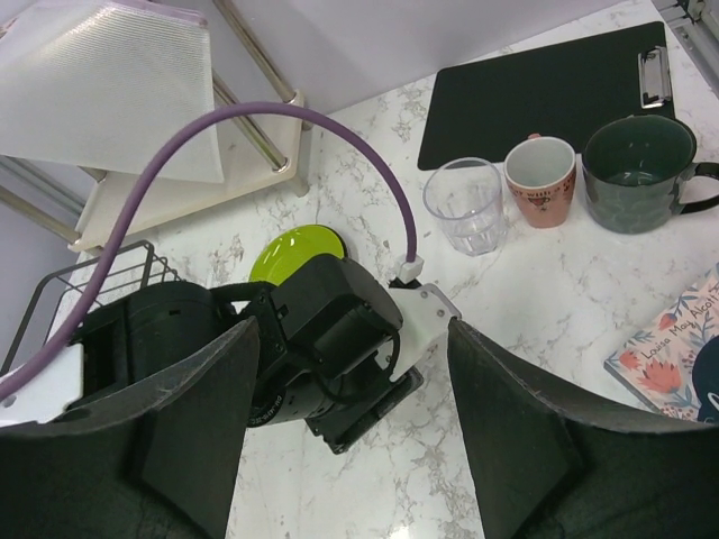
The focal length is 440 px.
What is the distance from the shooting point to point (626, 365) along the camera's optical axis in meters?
0.378

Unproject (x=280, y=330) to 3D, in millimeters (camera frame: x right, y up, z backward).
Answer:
(-43, -33, -243)

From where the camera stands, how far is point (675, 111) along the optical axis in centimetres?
50.3

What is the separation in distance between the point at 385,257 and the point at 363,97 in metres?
0.344

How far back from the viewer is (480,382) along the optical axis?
109 millimetres

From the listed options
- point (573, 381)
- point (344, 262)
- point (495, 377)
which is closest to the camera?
point (495, 377)

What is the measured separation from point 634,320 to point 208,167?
1.761ft

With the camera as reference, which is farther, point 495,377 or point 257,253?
point 257,253

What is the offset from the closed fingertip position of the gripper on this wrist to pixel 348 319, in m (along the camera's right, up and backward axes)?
(-0.003, -0.006, -0.093)

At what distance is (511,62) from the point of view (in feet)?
2.156

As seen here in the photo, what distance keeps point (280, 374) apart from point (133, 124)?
45.2 centimetres

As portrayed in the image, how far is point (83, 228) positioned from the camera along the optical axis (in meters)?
0.840

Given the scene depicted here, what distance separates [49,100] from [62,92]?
0.075 ft

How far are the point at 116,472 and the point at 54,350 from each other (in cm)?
20.3

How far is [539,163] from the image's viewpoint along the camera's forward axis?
46.9 cm

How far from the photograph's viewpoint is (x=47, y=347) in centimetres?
22.4

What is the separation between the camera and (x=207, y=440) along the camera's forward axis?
0.322 ft

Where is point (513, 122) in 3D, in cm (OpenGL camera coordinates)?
(21.3, 20.2, -59.6)

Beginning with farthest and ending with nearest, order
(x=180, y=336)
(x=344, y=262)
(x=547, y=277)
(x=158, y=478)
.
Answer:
(x=547, y=277) > (x=344, y=262) > (x=180, y=336) > (x=158, y=478)

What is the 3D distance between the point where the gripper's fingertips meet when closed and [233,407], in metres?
0.047

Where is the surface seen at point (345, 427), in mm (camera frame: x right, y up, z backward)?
(-10, -127, -356)

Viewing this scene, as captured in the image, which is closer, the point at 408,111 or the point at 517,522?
the point at 517,522

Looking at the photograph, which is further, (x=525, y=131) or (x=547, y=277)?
(x=525, y=131)

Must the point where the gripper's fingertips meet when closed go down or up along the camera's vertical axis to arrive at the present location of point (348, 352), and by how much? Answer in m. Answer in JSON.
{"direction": "down", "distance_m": 0.026}

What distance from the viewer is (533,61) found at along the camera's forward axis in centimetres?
64.0

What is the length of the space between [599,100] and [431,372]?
407mm

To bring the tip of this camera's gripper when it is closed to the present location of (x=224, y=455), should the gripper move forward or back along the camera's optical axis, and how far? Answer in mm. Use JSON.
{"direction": "back", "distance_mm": 39}
